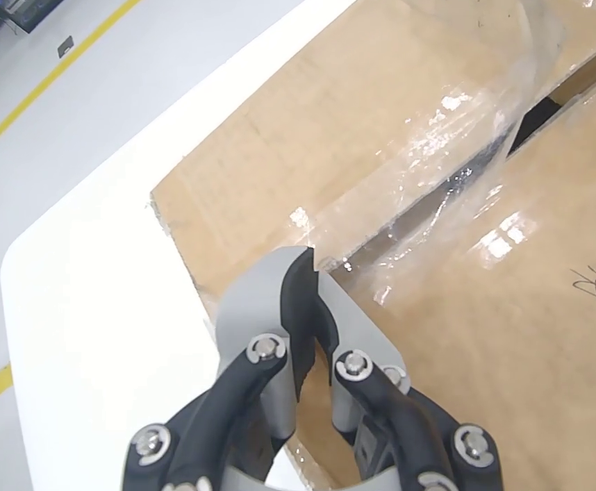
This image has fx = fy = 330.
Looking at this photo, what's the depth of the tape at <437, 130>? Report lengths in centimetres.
13.9
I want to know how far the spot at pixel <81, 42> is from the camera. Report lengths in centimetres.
185.7
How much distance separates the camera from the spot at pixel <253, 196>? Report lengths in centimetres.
16.8
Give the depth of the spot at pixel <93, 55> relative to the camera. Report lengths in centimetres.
176.4
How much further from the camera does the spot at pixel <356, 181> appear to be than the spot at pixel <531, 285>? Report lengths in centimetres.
3.5
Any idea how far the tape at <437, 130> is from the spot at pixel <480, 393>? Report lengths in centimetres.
10.4
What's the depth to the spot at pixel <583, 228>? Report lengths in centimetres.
11.1
